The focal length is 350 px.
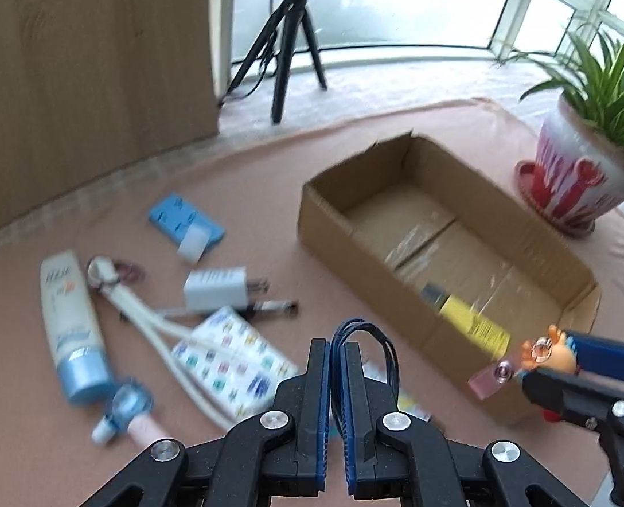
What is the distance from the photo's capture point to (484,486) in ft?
0.192

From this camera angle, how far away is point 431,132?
0.462 metres

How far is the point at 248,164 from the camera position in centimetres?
37.0

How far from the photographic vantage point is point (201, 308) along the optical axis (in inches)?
9.53

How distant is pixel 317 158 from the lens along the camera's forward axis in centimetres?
39.0

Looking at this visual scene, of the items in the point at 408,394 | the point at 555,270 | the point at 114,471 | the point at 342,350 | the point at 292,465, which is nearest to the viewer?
the point at 292,465

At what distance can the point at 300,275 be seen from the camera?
294 millimetres

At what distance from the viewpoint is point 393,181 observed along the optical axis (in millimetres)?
370

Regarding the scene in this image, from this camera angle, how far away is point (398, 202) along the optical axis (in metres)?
0.358

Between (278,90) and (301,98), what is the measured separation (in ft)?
0.254

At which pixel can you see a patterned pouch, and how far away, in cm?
(232, 358), 21.3 cm

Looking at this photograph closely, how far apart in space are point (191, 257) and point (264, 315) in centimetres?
8.1

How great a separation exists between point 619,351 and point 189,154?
418 millimetres

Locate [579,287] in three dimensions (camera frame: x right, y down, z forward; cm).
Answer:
(26.7, 3.3, 27.9)

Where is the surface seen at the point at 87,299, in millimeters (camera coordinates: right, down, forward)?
(-174, 35, 232)

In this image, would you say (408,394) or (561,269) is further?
(561,269)

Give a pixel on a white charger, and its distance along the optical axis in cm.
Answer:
[217, 287], 24.0 cm

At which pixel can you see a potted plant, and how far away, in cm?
[585, 175], 31.0 cm

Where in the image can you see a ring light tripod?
(286, 43)

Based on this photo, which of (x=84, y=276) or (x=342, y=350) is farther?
(x=84, y=276)

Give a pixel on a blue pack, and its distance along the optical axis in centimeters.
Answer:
(186, 215), 30.9 centimeters

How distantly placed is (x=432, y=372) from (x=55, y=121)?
1.353ft
